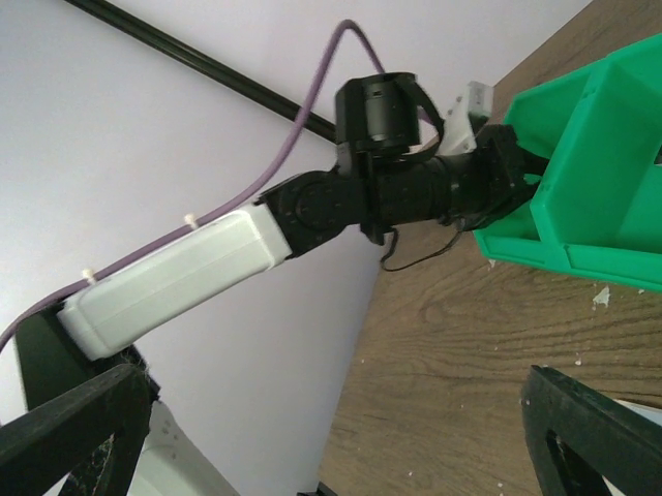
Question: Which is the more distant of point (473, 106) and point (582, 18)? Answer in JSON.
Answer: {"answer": "point (582, 18)"}

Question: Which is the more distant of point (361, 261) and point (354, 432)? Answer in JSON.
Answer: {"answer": "point (361, 261)"}

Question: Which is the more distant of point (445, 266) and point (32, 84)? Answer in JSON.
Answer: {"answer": "point (32, 84)"}

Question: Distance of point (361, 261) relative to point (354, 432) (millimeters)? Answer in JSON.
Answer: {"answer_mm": 372}

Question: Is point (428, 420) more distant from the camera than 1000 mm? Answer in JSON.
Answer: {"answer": false}

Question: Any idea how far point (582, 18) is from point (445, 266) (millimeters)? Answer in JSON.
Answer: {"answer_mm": 386}

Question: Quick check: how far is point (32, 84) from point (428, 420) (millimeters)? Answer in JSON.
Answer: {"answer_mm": 898}

